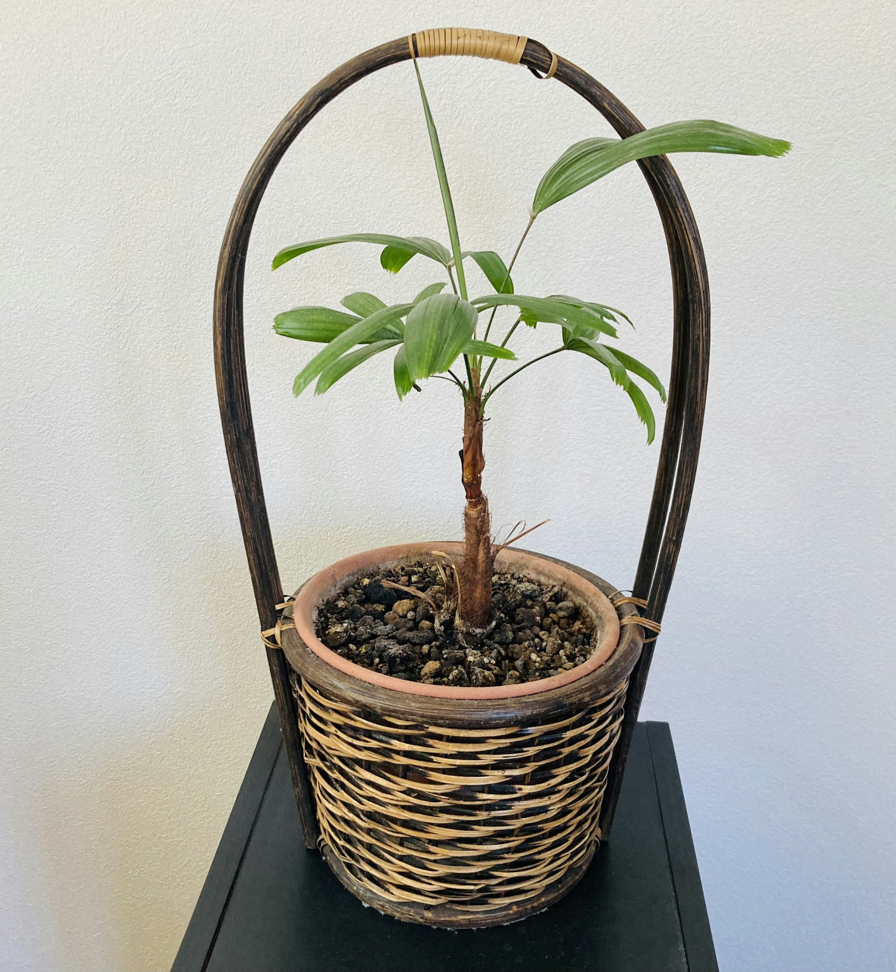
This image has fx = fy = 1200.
What is the true 3D distance from the basket rim seen at (473, 704) to the potted palm in basket seen at (480, 616)?
A: 231 mm
B: 107 mm
C: 496 mm

B

Guess how far the woven rattan basket seen at (446, 756) is from the lens.
A: 404 mm
B: 683 mm

B

Give me the depth of the basket rim seen at (473, 704).
A: 246 mm
B: 406 mm
C: 149 mm
D: 671 mm

D

Could you figure out which of the spot at pixel (216, 199) and the spot at pixel (475, 742) is farther away?
A: the spot at pixel (216, 199)
B: the spot at pixel (475, 742)

A

